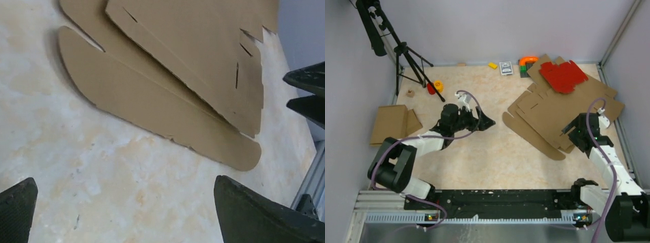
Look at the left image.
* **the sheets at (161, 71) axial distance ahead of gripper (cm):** 20.1
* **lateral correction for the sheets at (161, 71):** right
